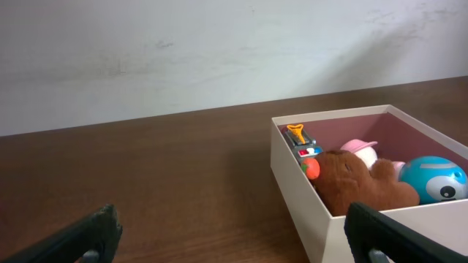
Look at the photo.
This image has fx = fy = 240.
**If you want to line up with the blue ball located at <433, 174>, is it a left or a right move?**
To center on the blue ball located at <433, 174>, the arm must translate right.

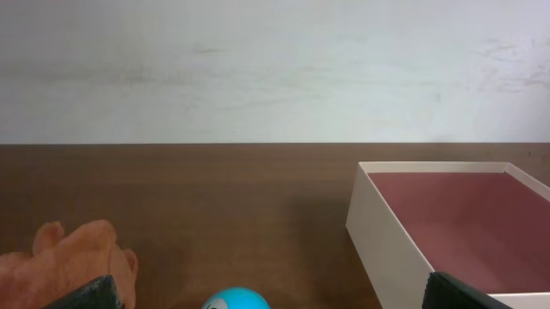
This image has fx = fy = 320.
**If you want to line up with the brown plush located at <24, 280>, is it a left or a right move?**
To center on the brown plush located at <24, 280>, the arm must translate left.

